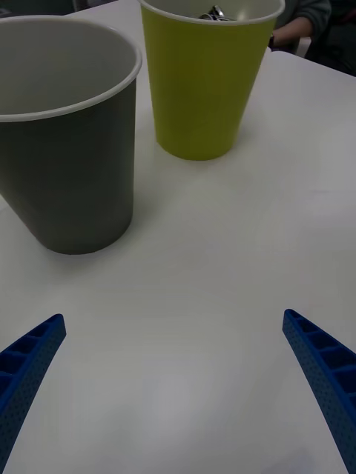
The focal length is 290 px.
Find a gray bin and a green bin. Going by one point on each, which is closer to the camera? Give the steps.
Gray bin: at (75, 170), depth ≈ 28.4 cm
Green bin: at (200, 82), depth ≈ 41.4 cm
Compare the depths: 28.4 < 41.4
Closer: gray bin
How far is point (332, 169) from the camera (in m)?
0.546
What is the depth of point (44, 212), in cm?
32.7
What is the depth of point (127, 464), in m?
0.284
